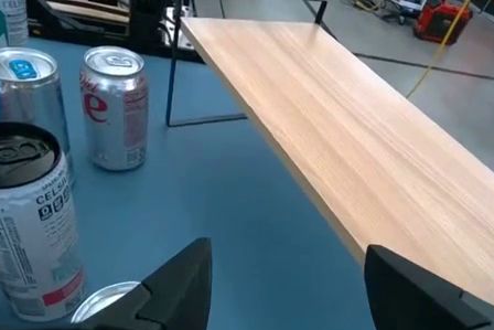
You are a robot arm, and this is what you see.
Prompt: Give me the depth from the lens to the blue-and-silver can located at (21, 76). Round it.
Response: 11 inches

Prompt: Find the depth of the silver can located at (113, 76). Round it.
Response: 13 inches

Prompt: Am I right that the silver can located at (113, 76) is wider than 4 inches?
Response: no

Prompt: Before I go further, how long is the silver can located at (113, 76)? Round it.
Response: 5 inches

